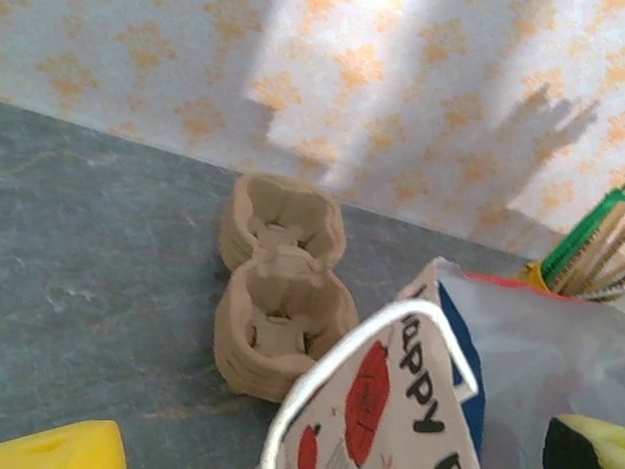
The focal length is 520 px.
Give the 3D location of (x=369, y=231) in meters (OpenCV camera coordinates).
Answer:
(0.073, -0.003, 0.656)

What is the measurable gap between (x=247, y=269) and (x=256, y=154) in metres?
0.267

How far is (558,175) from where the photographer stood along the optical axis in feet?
2.311

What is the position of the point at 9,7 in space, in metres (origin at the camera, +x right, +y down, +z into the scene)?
(-0.290, -0.217, 0.505)

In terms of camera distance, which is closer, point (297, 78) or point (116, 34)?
point (116, 34)

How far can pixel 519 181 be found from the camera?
709mm

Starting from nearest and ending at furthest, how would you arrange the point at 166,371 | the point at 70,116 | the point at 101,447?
the point at 101,447
the point at 166,371
the point at 70,116

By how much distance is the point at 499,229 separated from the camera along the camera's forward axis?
30.42 inches

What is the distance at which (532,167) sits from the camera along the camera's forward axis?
691 mm

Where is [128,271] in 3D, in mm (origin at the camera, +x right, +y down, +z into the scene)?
(-165, 33, 466)

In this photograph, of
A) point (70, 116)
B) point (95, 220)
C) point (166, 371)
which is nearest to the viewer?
point (166, 371)

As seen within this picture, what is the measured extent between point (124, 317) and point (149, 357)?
0.043 meters

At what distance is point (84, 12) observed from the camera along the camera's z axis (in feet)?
1.683

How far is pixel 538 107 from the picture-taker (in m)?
0.626

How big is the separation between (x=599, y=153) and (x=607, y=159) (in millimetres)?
19

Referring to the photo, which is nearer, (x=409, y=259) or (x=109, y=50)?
(x=109, y=50)

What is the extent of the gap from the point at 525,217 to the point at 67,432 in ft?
2.509

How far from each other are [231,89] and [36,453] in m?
0.543

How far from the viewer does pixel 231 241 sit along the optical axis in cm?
45.3

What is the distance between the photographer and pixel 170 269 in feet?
1.596

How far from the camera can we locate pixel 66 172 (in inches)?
20.17

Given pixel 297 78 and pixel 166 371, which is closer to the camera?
pixel 166 371

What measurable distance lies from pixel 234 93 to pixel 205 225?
0.156 meters
